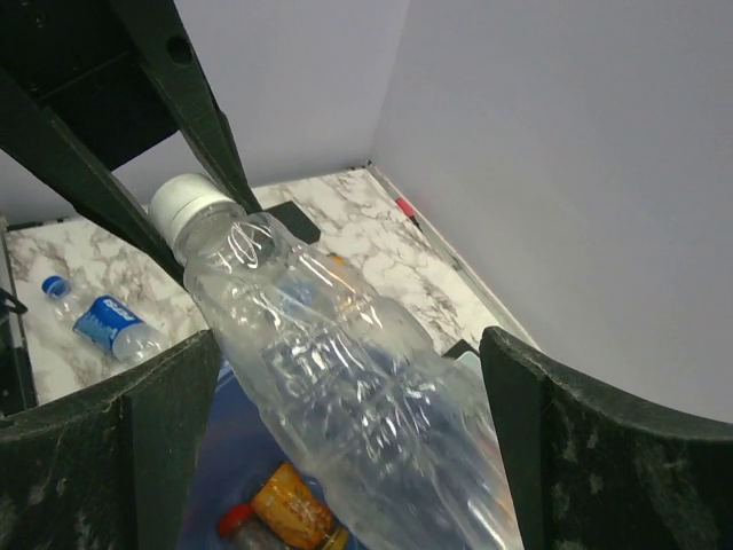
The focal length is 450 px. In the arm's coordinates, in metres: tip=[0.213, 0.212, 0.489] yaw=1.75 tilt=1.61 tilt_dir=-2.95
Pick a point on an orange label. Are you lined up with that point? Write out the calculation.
Orange label: at (286, 504)
Where the gripper would land, going straight down: (352, 337)
Gap right in the picture ≈ 0.014 m (measured in the arm's xy plane; from this camera angle, the point appears left of the landing spot)
Gap up in the picture ≈ 0.062 m (measured in the arm's xy plane; from this camera angle, the point appears below the landing spot)
Picture right, in the arm's axes = (cos(yaw), sin(yaw)) = (cos(1.75), sin(1.75)) = (-0.178, 0.984)
Picture up, in the arm's axes = (-sin(yaw), cos(yaw)) = (-0.984, -0.178)
Move = gap right × picture right + gap up × picture up = 0.014 × (-0.178, 0.984) + 0.062 × (-0.984, -0.178) = (-0.064, 0.003) m
Target = tip + move = (0.213, 0.212) + (-0.064, 0.003) = (0.149, 0.215) m
Distance to move = √((-0.064)² + 0.003²) = 0.064 m
Lined up (within 0.02 m)? 0.064 ≥ 0.02, so no
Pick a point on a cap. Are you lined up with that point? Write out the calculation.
Cap: at (184, 195)
Where the gripper would land, going straight down: (352, 337)
Gap right in the picture ≈ -0.066 m
Gap up in the picture ≈ 0.050 m
Picture right, in the arm's axes = (cos(yaw), sin(yaw)) = (cos(1.75), sin(1.75)) = (-0.178, 0.984)
Picture up, in the arm's axes = (-sin(yaw), cos(yaw)) = (-0.984, -0.178)
Move = gap right × picture right + gap up × picture up = -0.066 × (-0.178, 0.984) + 0.050 × (-0.984, -0.178) = (-0.037, -0.074) m
Target = tip + move = (0.213, 0.212) + (-0.037, -0.074) = (0.176, 0.138) m
Distance to move = √((-0.037)² + (-0.074)²) = 0.083 m
Lined up (within 0.02 m)? 0.083 ≥ 0.02, so no
